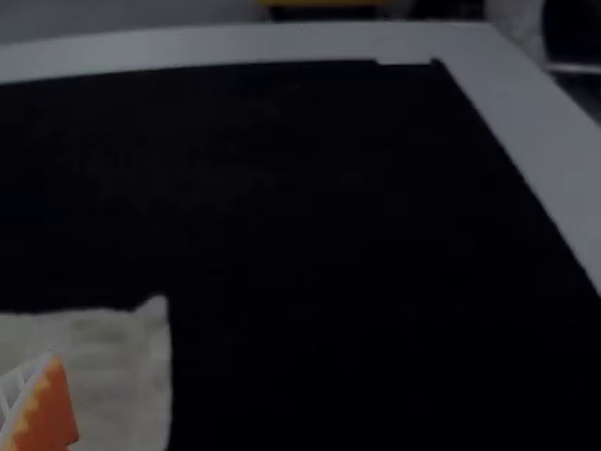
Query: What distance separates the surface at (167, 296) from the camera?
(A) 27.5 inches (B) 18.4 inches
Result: B
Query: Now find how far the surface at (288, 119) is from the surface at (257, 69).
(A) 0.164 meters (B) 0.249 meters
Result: A
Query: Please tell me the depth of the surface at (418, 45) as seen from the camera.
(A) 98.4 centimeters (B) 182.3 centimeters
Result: A
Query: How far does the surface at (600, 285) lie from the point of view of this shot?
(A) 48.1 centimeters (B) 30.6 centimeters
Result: A
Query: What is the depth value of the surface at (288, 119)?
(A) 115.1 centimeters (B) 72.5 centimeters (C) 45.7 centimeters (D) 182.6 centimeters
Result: B
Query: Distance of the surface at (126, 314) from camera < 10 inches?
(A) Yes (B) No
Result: B
